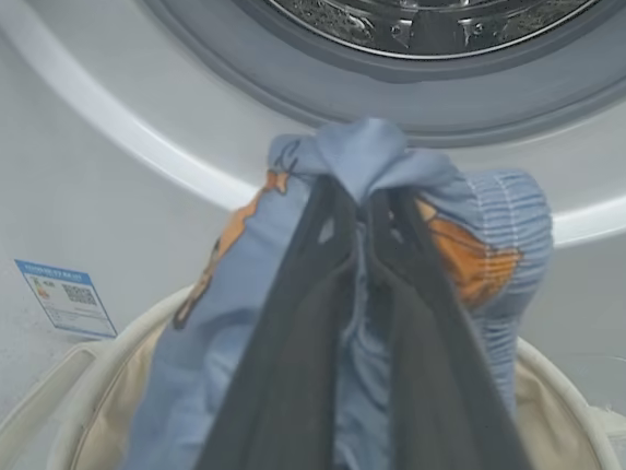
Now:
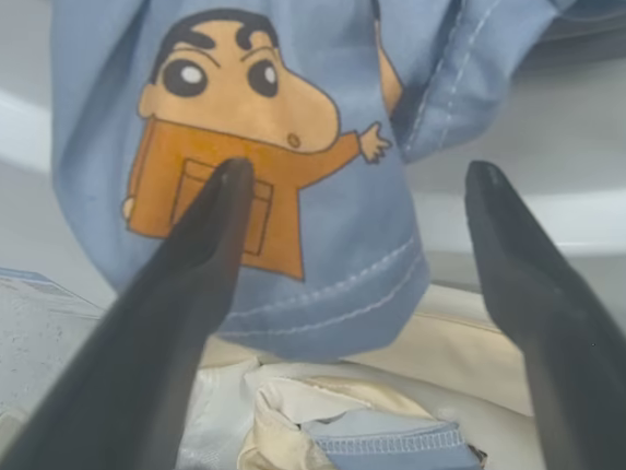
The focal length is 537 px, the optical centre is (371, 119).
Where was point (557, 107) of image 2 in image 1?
[504, 151]
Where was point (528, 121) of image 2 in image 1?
[489, 160]
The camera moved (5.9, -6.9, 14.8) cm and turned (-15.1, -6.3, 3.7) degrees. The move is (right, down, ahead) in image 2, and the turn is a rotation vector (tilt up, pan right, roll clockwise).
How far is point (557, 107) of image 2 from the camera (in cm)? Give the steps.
Match in image 1: (504, 151)
Lens distortion: small
With the camera's turn undone = (504, 151) rotated by (15.1, 6.3, -3.7) degrees = (570, -5)
Parallax in y = -5 - 107 = -112 px
Pixels from centre = -5 - 119 = -124 px
Depth = (focal length * move down - pixels from centre * move ahead) / parallax = (537 * (-6.9) - (-124) * 14.8) / (-112) = (-3705.3 - (-1835.2)) / (-112) = -1870.1 / (-112) = 16.7 cm
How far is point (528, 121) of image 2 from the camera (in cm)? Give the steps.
Match in image 1: (489, 160)
Lens distortion: small
With the camera's turn undone = (489, 160) rotated by (15.1, 6.3, -3.7) degrees = (553, 6)
Parallax in y = 6 - 121 = -115 px
Pixels from centre = 6 - 119 = -113 px
Depth = (focal length * move down - pixels from centre * move ahead) / parallax = (537 * (-6.9) - (-113) * 14.8) / (-115) = (-3705.3 - (-1672.4)) / (-115) = -2032.9 / (-115) = 17.7 cm
